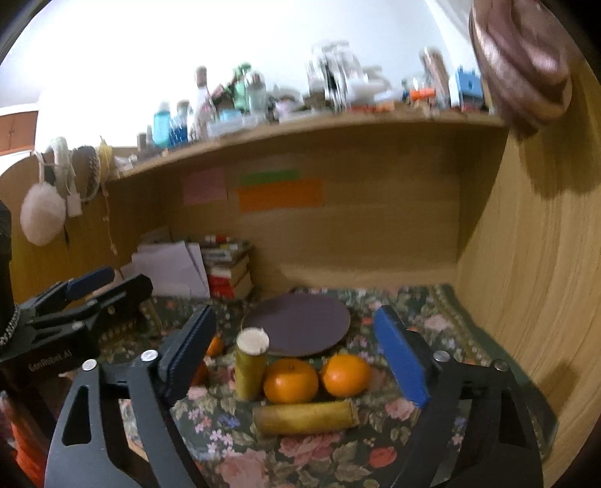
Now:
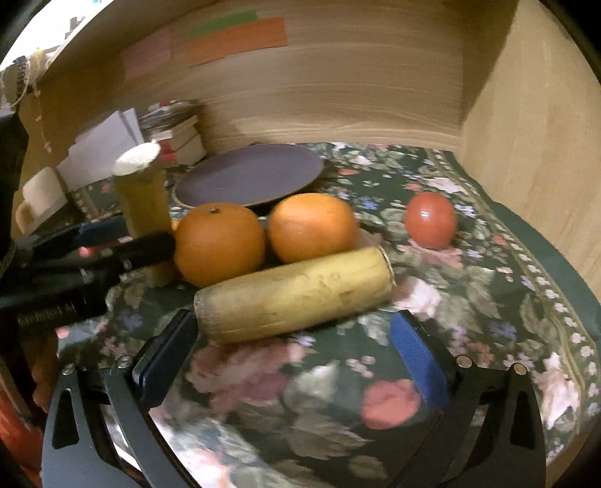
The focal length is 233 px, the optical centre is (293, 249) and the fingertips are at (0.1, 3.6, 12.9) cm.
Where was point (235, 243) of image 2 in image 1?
[305, 386]
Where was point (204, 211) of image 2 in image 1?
[285, 367]
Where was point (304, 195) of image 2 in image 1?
[342, 356]
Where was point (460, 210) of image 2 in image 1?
[445, 345]
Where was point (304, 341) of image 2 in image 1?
[341, 432]
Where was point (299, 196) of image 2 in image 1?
[339, 357]
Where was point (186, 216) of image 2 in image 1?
[272, 367]
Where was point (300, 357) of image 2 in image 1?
[339, 439]
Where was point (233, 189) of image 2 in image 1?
[286, 334]
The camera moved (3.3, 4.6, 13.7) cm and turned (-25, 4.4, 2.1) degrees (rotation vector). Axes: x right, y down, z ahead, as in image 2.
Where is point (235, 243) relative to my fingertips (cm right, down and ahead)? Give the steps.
In image 1: (305, 386)
Lens distortion: too large to triangulate
Estimated depth: about 13.5 cm
Right of the camera = (x - centre x) * depth / focal length = (235 - 293) * 13.5 / 233 = -3.4 cm
Down from the camera = (y - centre y) * depth / focal length = (243 - 249) * 13.5 / 233 = -0.3 cm
From the fingertips = (right, down, depth) - fingertips = (-3.4, -0.3, 13.5) - (0.1, 3.6, 12.9) = (-3.5, -3.9, 0.6) cm
Between the fingers? no
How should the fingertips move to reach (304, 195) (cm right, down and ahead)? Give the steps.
In image 1: (342, 356)
Lens distortion: too large to triangulate
Estimated depth: about 16.1 cm
Right of the camera = (x - centre x) * depth / focal length = (304 - 293) * 16.1 / 233 = 0.8 cm
Down from the camera = (y - centre y) * depth / focal length = (195 - 249) * 16.1 / 233 = -3.7 cm
From the fingertips = (right, down, depth) - fingertips = (0.8, -3.7, 16.1) - (0.1, 3.6, 12.9) = (0.7, -7.3, 3.2) cm
Between the fingers? no
